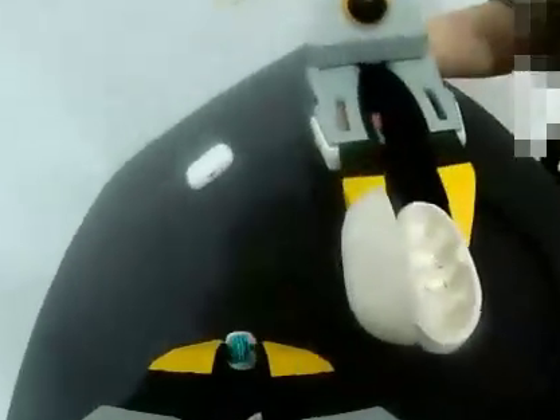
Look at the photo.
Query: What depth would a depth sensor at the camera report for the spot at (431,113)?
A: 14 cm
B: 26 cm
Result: A
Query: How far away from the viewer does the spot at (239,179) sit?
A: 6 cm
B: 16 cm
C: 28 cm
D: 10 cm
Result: C
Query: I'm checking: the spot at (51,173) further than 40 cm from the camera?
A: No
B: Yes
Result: B
